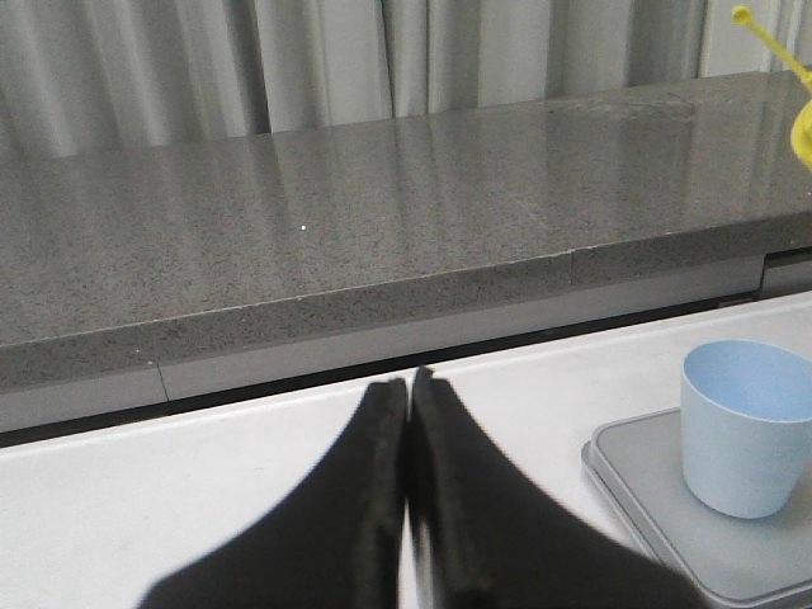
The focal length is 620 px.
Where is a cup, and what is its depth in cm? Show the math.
Location: (745, 387)
Edges: (746, 340), (746, 518)
Apparent span = 518 - 340 = 178 px
Actual span: about 10.1 cm
Distance from the camera = focal length * actual span / apparent span = 620 * 10.1 / 178 = 35.2 cm
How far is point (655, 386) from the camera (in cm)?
53.5
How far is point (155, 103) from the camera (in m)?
1.02
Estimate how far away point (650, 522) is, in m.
0.37
